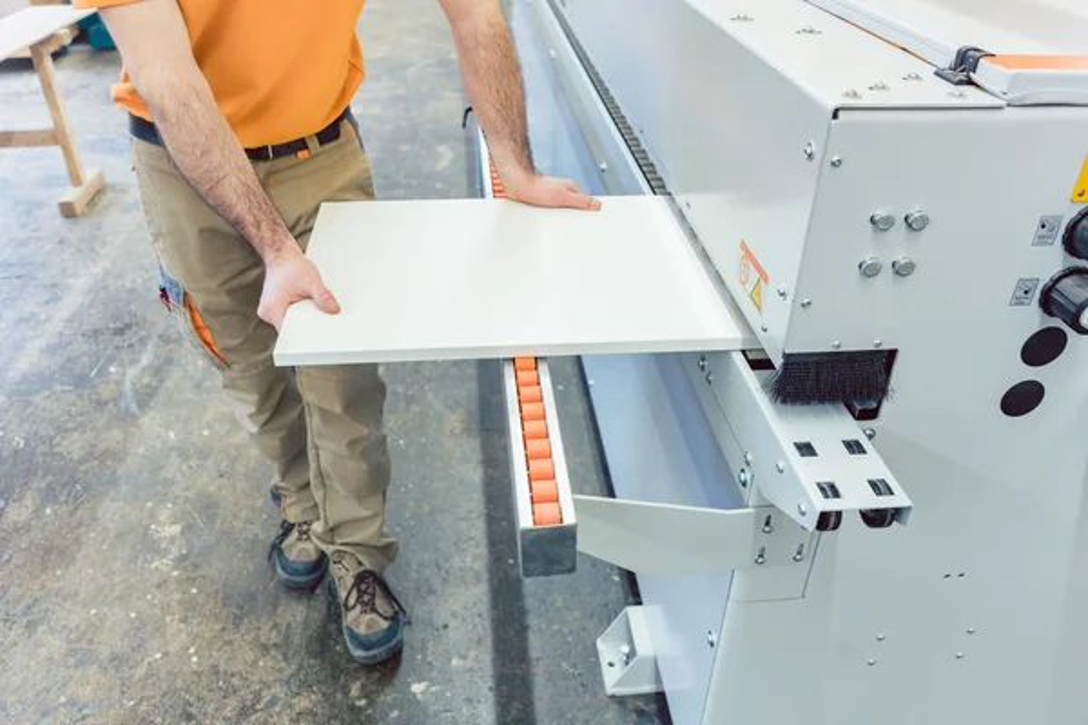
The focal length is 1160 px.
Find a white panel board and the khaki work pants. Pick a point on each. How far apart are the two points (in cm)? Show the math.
White panel board: at (505, 283), depth ≈ 163.5 cm
Khaki work pants: at (242, 343), depth ≈ 204.8 cm
Offset across the image ≈ 48.3 cm
Depth offset = 204.8 - 163.5 = 41.3 cm
Straight-line distance = sqrt(offset across the image^2 + depth offset^2) = sqrt(48.3^2 + 41.3^2) = 63.5 cm
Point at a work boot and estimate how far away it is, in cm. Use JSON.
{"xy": [367, 611], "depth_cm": 212.2}
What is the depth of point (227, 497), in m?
2.50
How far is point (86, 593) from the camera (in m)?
2.26
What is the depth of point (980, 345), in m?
1.41
